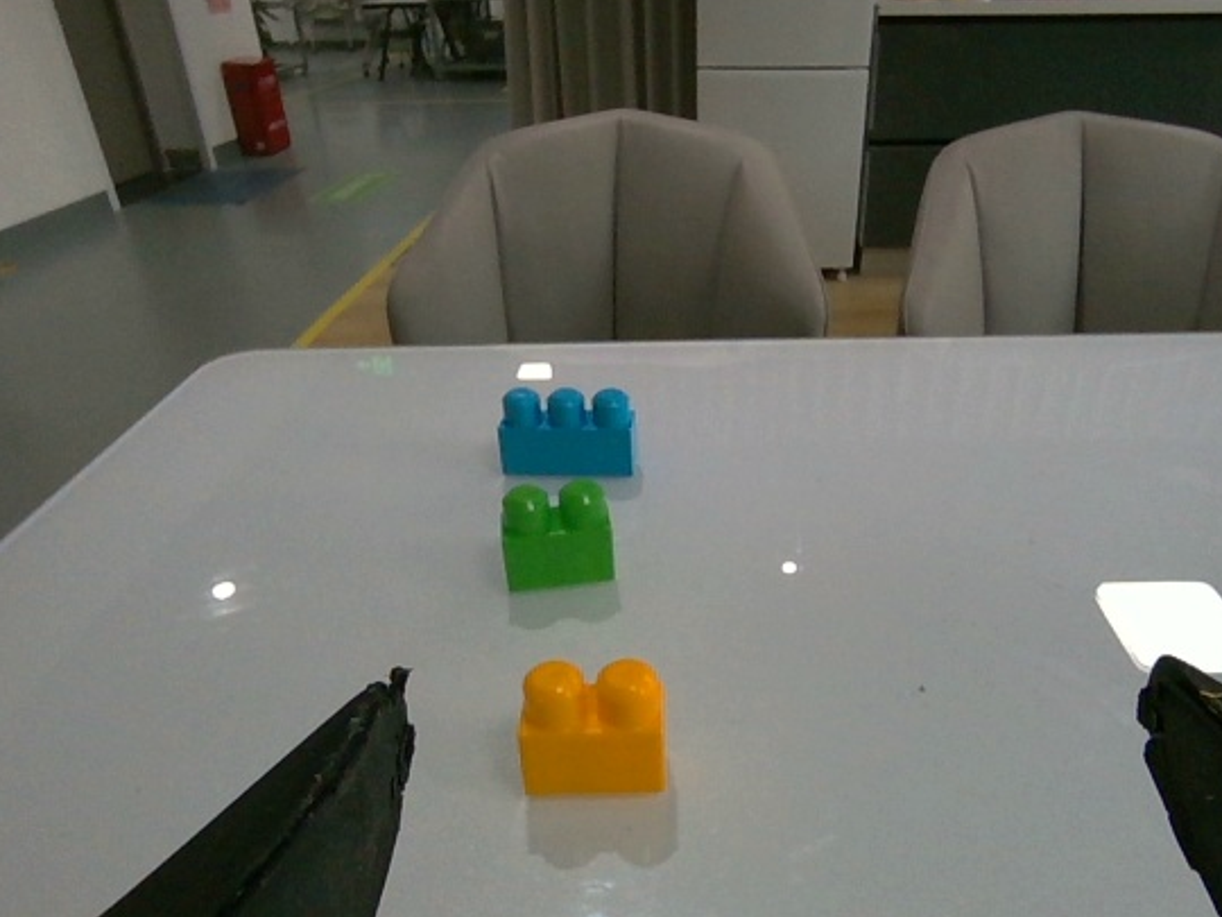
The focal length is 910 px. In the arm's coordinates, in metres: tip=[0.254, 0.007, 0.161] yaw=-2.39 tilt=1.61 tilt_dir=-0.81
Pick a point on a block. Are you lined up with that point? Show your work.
Block: at (591, 736)
Going straight down, the gripper lands: below the picture
Offset right in the picture: about -0.035 m
Offset up in the picture: about 0.207 m
Picture right, in the arm's axes = (cos(yaw), sin(yaw)) = (cos(-2.39), sin(-2.39)) = (-0.731, -0.683)
Picture up, in the arm's axes = (-sin(yaw), cos(yaw)) = (0.683, -0.731)
Move = offset right * picture right + offset up * picture up = -0.035 * (-0.731, -0.683) + 0.207 * (0.683, -0.731) = (0.167, -0.127) m
New position = tip + move = (0.254, 0.007) + (0.167, -0.127) = (0.421, -0.120) m
Distance to move = sqrt(0.167^2 + (-0.127)^2) = 0.210 m
Lined up (within 0.02 m)? 0.210 >= 0.02, so no
